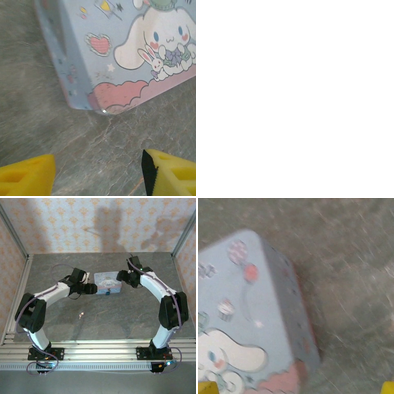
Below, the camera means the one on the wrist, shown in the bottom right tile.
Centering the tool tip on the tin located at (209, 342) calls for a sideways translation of 7.1 cm to the left.
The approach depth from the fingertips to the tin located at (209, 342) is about 6.4 cm.
